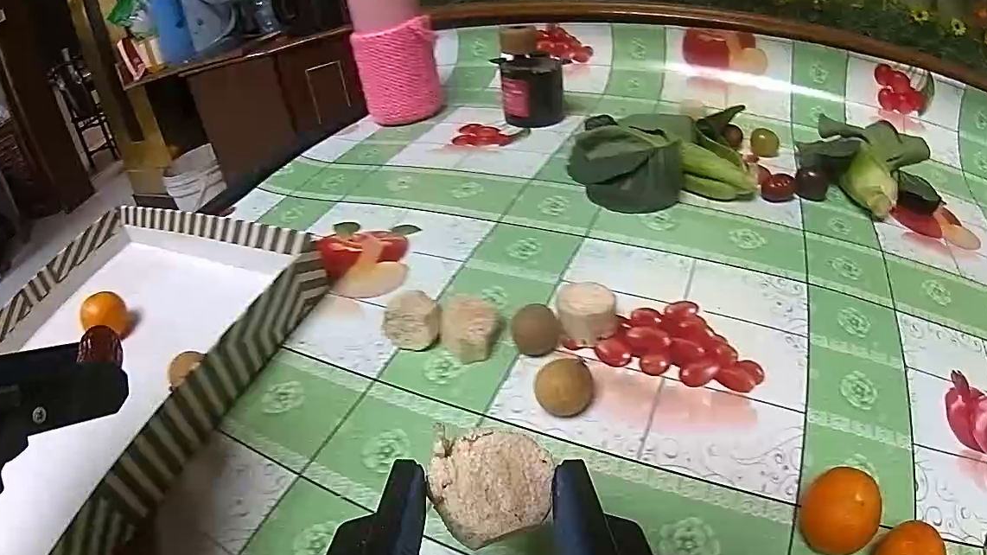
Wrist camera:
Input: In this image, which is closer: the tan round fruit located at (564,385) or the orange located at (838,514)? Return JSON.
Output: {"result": "orange"}
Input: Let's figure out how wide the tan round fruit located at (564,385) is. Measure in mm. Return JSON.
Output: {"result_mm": 24}
